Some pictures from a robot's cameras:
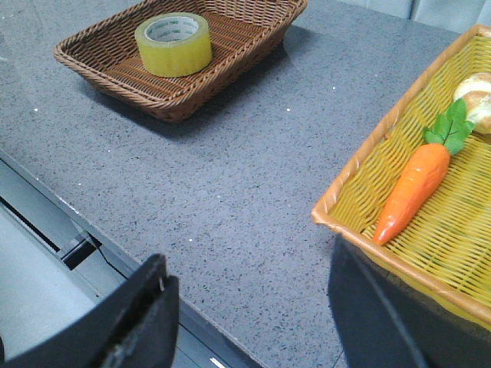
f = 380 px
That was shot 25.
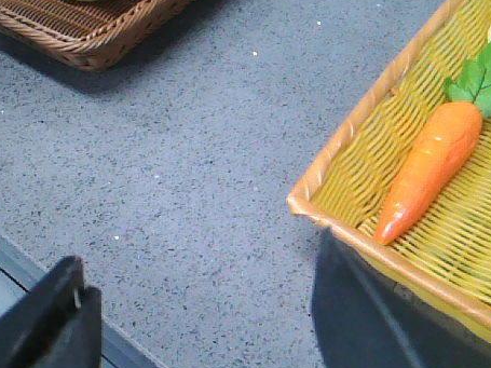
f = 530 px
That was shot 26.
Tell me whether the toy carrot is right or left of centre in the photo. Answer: right
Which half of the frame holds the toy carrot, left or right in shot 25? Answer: right
